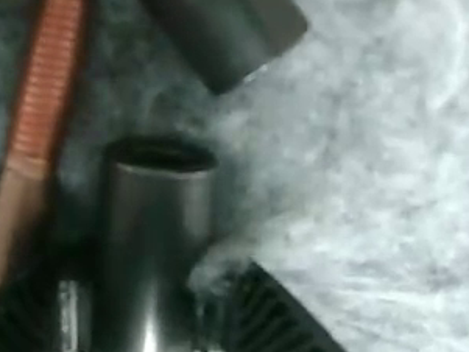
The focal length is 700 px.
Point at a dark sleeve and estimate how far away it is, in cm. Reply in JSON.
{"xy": [153, 215], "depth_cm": 10.3}
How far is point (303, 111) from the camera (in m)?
0.117
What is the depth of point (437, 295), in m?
0.123
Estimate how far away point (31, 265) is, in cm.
11.7
